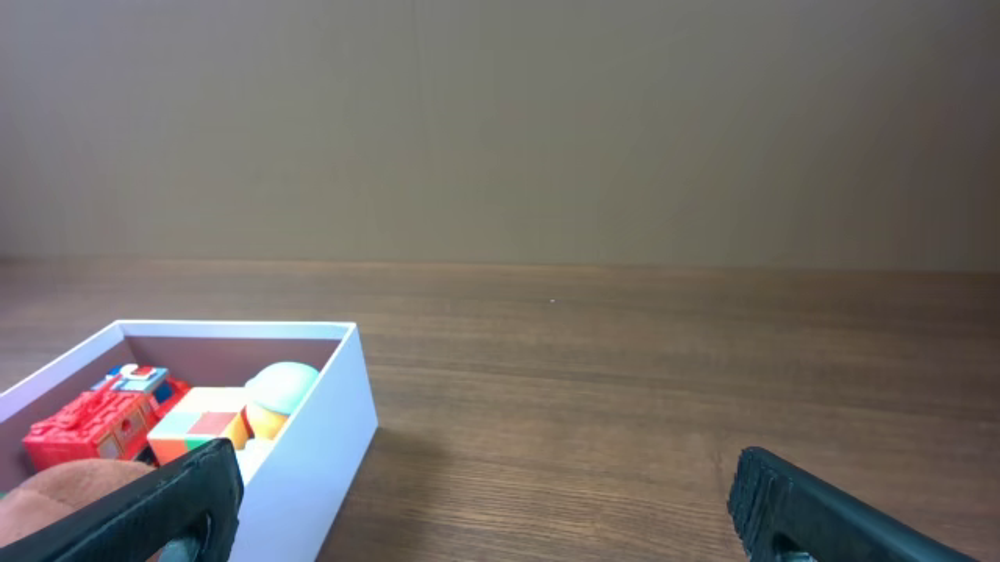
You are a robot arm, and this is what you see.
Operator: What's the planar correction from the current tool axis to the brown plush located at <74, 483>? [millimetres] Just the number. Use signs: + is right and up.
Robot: -198, -113
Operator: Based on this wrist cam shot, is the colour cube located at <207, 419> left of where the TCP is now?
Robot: Yes.
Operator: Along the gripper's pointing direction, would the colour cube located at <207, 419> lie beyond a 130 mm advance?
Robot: Yes.
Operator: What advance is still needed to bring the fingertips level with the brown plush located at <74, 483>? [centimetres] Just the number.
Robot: 10.1
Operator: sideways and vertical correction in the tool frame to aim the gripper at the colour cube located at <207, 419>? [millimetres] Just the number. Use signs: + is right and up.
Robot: -186, -145
